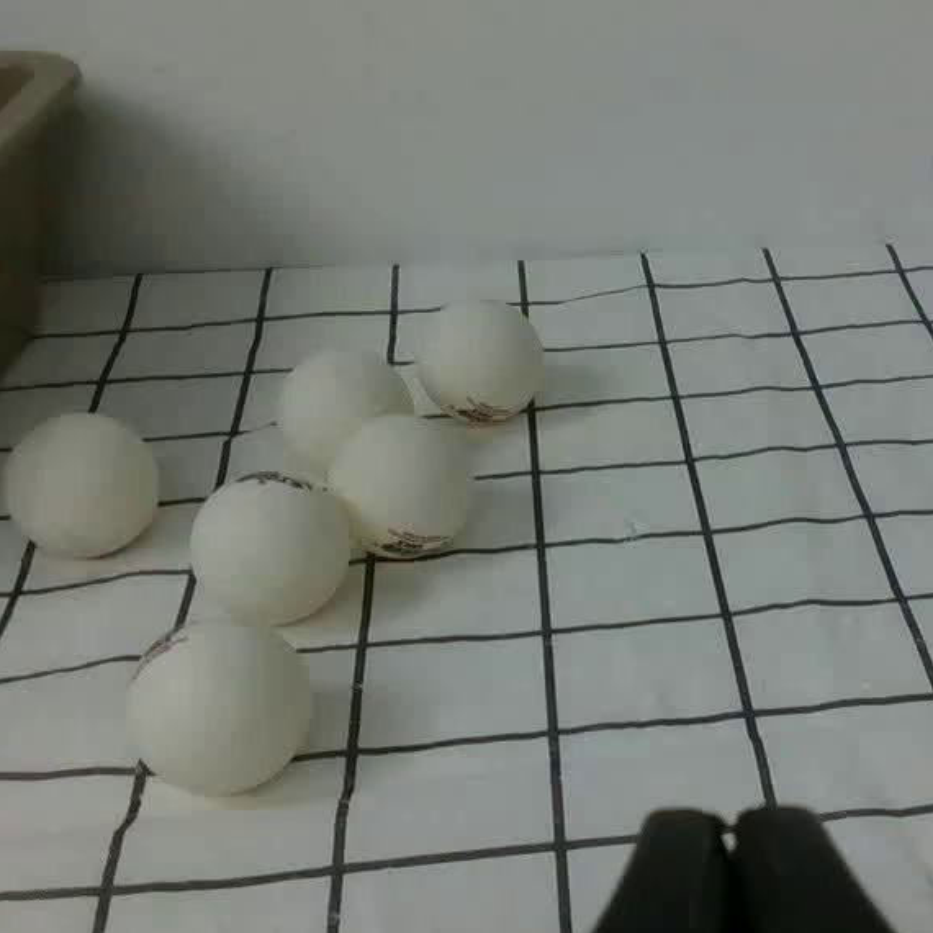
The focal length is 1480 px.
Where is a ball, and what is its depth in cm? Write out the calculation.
Location: (79, 473)
Edge pixels: (81, 414), (81, 557)
Apparent size = 557 − 414 = 143 px
Real size ≈ 4.0 cm
Distance from the camera = focal length × real size / apparent size = 1480 × 4.0 / 143 = 41.4 cm
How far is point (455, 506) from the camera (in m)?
0.407
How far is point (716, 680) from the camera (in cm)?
37.1
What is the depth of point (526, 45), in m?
0.534
